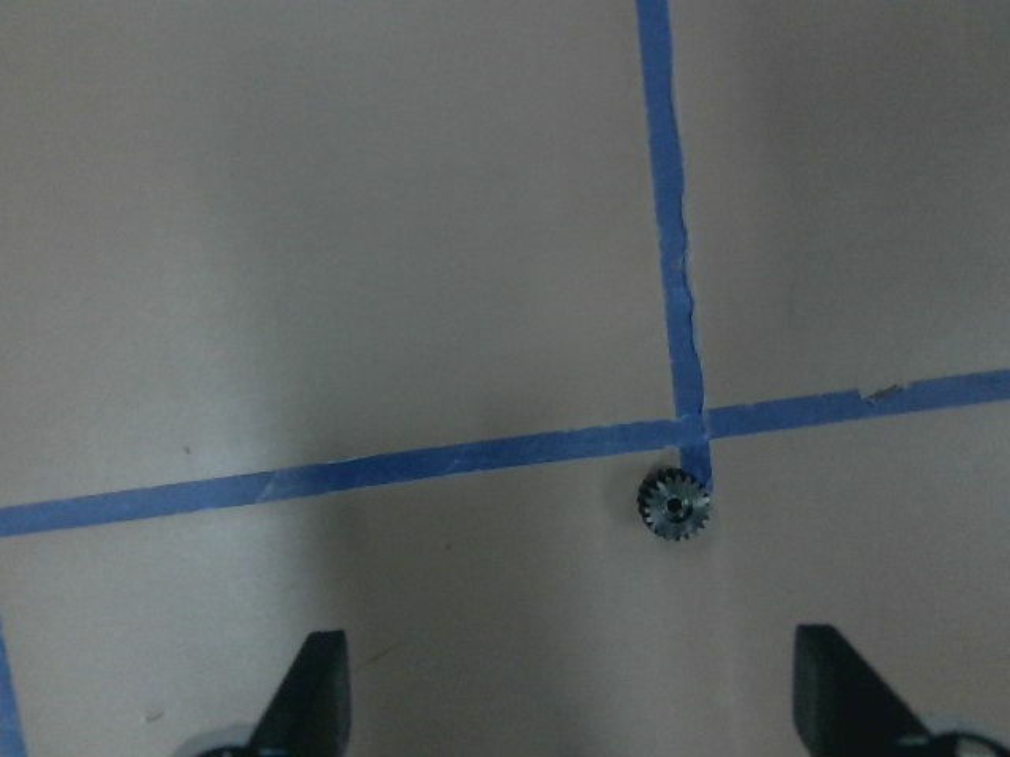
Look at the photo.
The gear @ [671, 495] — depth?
In camera coordinates, the gear @ [671, 495] has a depth of 0.233 meters.
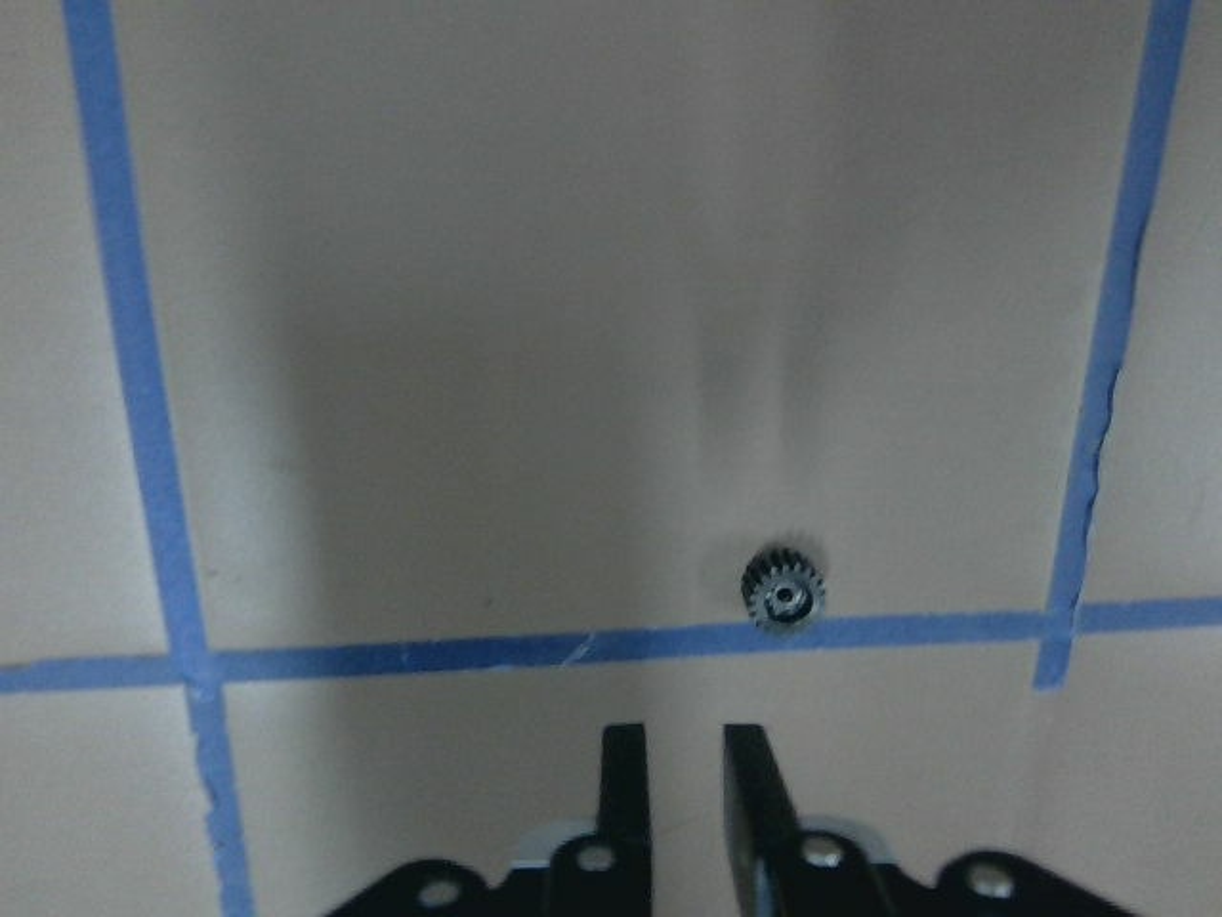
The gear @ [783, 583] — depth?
In camera coordinates, the gear @ [783, 583] has a depth of 0.238 meters.
